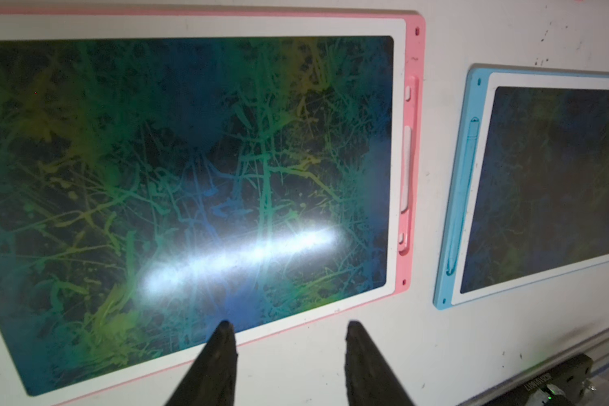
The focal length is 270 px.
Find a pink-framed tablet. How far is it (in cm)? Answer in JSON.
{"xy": [161, 169], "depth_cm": 14.6}
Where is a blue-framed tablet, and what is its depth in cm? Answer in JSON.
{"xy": [560, 135], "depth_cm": 24.1}
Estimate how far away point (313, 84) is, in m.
0.16
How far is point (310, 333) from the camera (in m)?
0.21
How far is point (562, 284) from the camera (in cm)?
30.6
